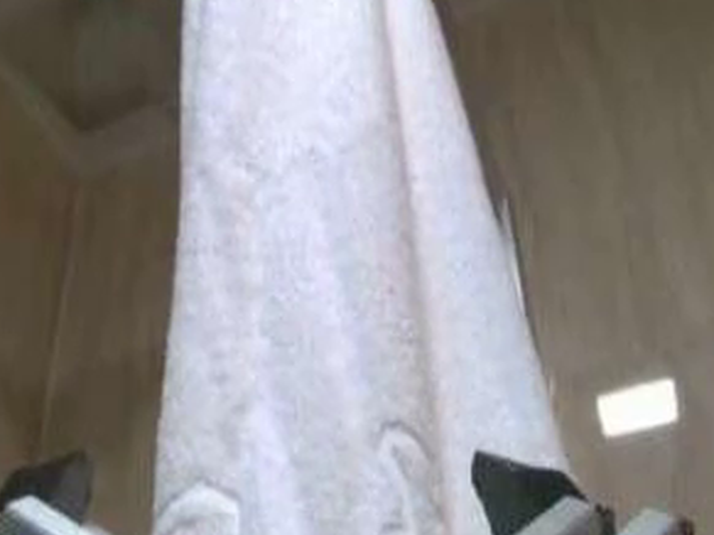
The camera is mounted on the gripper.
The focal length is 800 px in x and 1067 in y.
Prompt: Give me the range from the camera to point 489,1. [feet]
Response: 4.7 ft

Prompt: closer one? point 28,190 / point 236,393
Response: point 236,393

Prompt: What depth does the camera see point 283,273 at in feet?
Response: 1.5 ft

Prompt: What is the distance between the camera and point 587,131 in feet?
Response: 4.2 ft

